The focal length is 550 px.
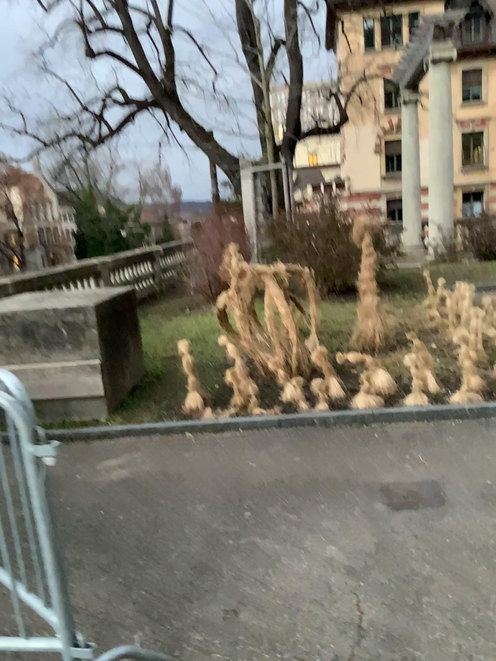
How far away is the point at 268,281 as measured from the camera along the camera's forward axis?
4.73 meters

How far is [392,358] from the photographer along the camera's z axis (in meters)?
4.42

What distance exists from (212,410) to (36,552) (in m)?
2.63

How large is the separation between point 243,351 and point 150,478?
1.63 meters

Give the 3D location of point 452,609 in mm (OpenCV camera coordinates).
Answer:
(755, 1054, 2018)

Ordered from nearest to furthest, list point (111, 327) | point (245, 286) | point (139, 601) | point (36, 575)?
point (36, 575), point (139, 601), point (111, 327), point (245, 286)

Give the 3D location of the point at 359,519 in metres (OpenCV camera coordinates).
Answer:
(0.55, 0.97, 2.70)

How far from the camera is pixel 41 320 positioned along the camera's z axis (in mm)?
4402

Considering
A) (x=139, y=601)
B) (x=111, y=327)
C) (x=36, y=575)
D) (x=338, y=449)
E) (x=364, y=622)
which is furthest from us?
(x=111, y=327)

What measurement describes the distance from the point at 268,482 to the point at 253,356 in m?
1.62

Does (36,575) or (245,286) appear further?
(245,286)

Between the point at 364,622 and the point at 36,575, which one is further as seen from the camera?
the point at 364,622

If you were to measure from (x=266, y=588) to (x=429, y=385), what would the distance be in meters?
2.27

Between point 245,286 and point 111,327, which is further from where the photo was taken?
point 245,286

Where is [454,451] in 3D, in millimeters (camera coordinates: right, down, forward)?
(1263, 782, 3334)

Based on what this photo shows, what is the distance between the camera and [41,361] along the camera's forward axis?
4406 millimetres

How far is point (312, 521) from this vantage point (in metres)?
2.72

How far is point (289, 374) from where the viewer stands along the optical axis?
4469mm

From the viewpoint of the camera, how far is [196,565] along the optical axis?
8.02ft

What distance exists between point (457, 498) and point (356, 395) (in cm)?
135

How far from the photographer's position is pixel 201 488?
3191 mm

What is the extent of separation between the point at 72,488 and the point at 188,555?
114 centimetres

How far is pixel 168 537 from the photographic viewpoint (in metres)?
2.70
